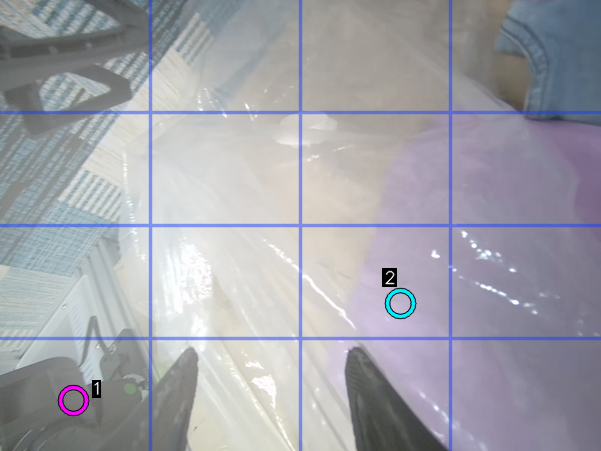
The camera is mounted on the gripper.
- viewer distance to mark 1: 9.0 in
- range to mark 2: 9.9 in
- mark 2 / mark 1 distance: 13.2 in
